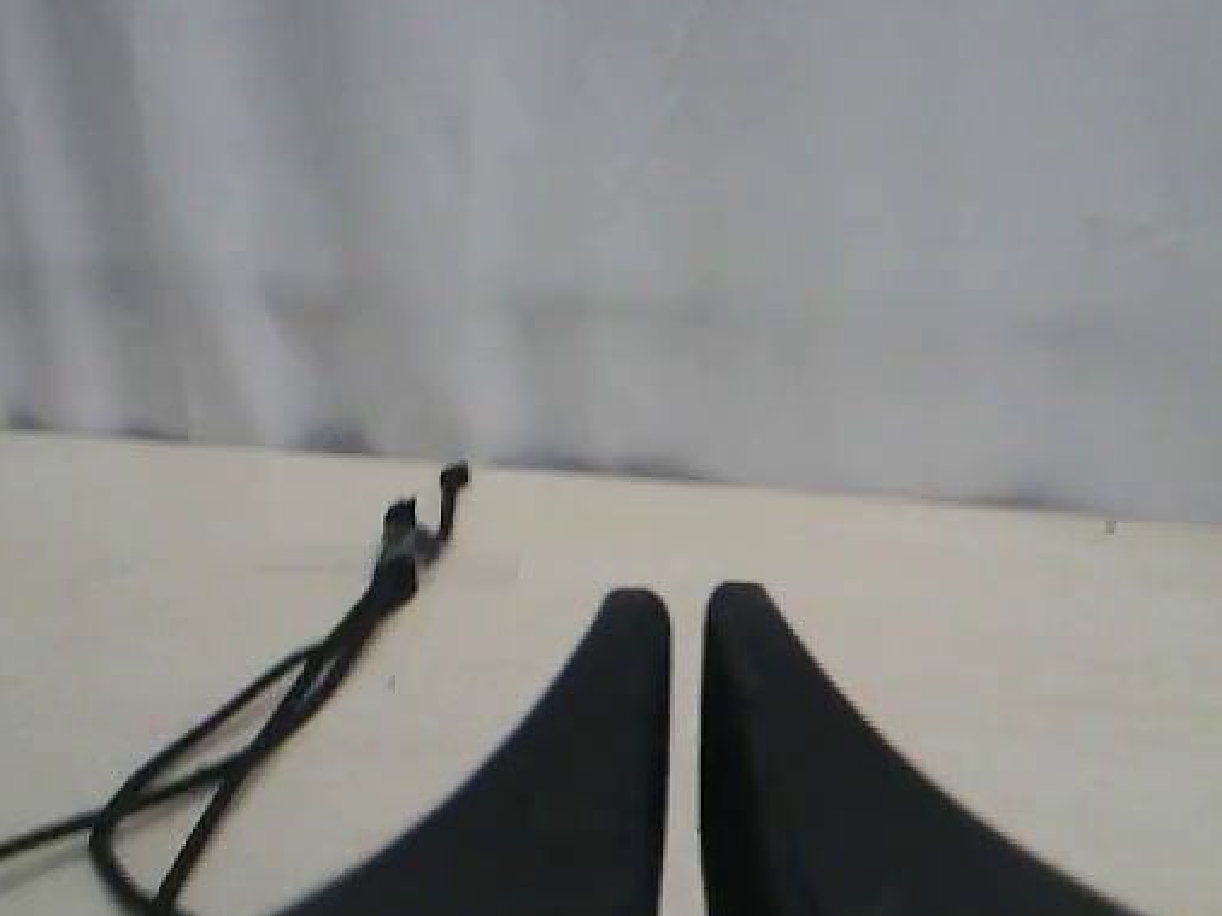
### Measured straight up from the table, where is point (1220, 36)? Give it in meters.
0.273 meters

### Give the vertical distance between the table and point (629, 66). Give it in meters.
0.248 meters

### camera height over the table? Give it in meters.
0.351 meters

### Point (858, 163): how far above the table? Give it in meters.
0.203 meters

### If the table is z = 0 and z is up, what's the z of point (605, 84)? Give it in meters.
0.239 meters

